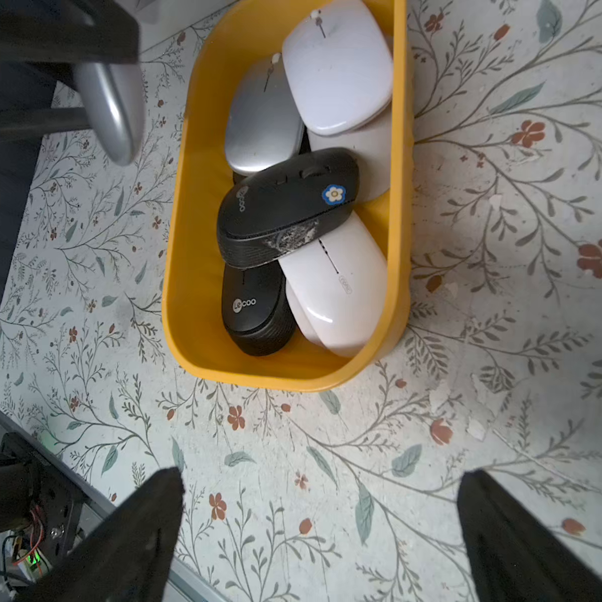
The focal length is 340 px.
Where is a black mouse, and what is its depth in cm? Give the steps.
Pixel: (289, 203)
Endpoints: (218, 240), (358, 170)
Size in the image = √((358 - 218)² + (240 - 170)²) = 157 px
Physical size ≈ 8.9 cm
Distance = focal length · physical size / size in the image = 340 · 8.9 / 157 = 19.3 cm
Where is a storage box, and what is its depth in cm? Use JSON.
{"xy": [256, 26], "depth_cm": 24.2}
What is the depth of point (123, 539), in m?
0.069
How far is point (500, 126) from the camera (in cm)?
20.4
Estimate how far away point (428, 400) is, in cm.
19.9
